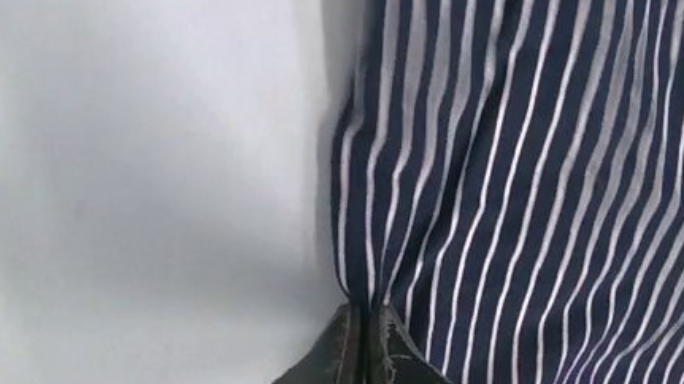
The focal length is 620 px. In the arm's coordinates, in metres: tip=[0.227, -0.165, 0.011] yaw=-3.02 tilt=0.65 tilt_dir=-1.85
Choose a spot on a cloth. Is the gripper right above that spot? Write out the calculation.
Cloth: pixel (602, 161)
Where the gripper would land: (357, 313)
Offset right in the image: about 0.063 m
Offset up in the image: about 0.035 m
Image right, in the arm's axes = (cos(yaw), sin(yaw)) = (cos(-3.02), sin(-3.02)) = (-0.993, -0.121)
Image up, in the arm's axes = (-sin(yaw), cos(yaw)) = (0.121, -0.993)
Move = offset right * image right + offset up * image up = 0.063 * (-0.993, -0.121) + 0.035 * (0.121, -0.993) = (-0.058, -0.042) m
New position = tip + move = (0.227, -0.165) + (-0.058, -0.042) = (0.169, -0.207) m
Distance to move = sqrt((-0.058)^2 + (-0.042)^2) = 0.072 m
Lined up (within 0.02 m)? 0.072 >= 0.02, so no
